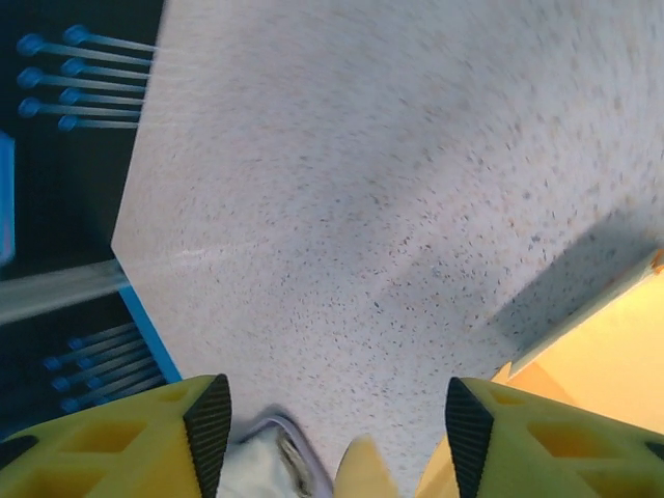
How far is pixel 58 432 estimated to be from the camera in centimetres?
6.4

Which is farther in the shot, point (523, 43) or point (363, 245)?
point (363, 245)

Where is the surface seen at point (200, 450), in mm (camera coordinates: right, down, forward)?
(-26, 40, 79)

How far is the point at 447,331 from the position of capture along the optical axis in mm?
295

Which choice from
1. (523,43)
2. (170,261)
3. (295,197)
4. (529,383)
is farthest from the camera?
(170,261)

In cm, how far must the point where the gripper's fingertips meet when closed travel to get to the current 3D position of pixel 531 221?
19.7

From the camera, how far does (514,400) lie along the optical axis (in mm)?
76

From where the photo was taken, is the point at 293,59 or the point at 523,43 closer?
the point at 523,43

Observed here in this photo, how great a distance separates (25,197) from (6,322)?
0.22 meters

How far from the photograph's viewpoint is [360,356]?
35.8 centimetres

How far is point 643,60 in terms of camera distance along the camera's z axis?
0.636ft

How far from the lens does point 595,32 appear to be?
0.670ft

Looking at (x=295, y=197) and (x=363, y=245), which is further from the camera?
(x=295, y=197)

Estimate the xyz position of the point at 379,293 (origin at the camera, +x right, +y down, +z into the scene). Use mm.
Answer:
(38, 36, 330)

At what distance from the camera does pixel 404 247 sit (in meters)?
0.30

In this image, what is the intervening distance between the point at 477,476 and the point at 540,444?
2.2 cm

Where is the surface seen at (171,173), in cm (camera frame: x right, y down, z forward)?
(-20.4, -9.5, 51.4)

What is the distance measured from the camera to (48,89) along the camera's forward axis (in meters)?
0.45

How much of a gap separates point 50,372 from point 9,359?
5.7cm

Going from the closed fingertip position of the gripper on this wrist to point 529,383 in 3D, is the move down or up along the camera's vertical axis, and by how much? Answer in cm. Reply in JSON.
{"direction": "down", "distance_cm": 5.3}

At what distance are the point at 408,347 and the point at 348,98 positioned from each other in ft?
0.66

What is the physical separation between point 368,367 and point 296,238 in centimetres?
13.5

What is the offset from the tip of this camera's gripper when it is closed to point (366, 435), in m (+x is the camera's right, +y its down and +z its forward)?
(0.031, 0.138, 0.279)

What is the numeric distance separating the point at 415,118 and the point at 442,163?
37 millimetres

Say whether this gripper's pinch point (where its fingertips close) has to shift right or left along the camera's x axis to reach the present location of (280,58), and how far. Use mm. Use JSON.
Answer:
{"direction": "left", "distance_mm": 46}

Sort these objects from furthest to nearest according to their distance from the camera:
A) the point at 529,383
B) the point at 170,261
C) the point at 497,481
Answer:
the point at 170,261
the point at 529,383
the point at 497,481

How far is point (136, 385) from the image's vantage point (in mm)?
663
